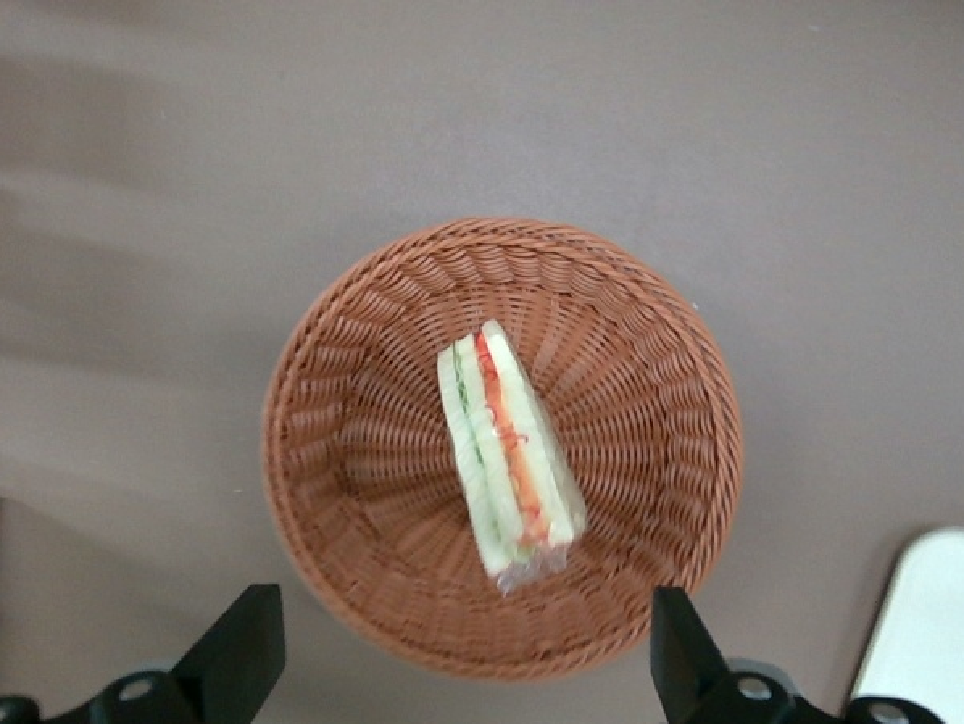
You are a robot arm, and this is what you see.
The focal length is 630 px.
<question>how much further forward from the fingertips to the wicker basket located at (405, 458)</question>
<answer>26.0cm</answer>
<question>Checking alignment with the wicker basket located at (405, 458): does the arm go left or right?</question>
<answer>Left</answer>
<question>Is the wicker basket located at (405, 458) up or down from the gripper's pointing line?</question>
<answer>Down</answer>
